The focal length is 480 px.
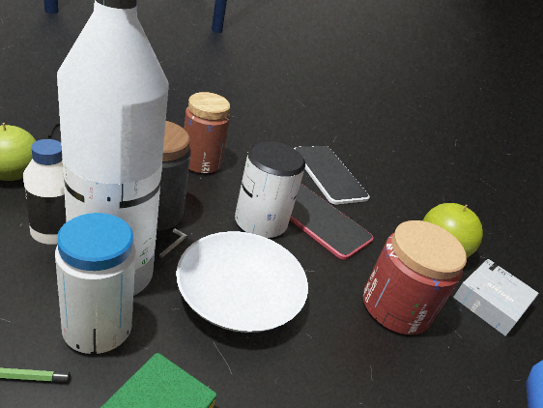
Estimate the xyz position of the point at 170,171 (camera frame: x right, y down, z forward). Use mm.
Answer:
(-115, -37, 552)

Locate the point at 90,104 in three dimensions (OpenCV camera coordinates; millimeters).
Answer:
(-140, -76, 374)

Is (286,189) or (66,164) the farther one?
(286,189)

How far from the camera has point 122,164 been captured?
0.411 metres

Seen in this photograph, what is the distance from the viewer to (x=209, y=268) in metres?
0.568

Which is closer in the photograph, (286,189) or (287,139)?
(286,189)

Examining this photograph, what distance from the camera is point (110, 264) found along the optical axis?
395 mm

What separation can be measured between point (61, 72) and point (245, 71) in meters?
0.717

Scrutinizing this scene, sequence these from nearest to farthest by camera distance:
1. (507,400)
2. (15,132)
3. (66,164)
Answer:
(66,164)
(507,400)
(15,132)

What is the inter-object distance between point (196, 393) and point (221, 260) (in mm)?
186

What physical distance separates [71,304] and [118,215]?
0.283 feet

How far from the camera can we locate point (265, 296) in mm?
556

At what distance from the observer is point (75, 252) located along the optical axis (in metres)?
0.386

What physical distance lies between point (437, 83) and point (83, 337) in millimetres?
1124

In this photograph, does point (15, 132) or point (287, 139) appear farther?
point (287, 139)

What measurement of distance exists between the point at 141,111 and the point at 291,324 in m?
0.286

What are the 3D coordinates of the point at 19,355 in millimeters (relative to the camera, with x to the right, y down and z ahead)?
(-230, 138, 446)

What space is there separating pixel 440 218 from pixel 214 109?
344 mm

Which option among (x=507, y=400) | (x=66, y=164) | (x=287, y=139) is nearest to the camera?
(x=66, y=164)

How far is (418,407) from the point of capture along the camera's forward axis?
48.6 cm

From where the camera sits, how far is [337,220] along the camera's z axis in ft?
2.269

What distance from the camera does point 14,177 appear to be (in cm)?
60.8

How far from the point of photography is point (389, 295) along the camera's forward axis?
1.750ft
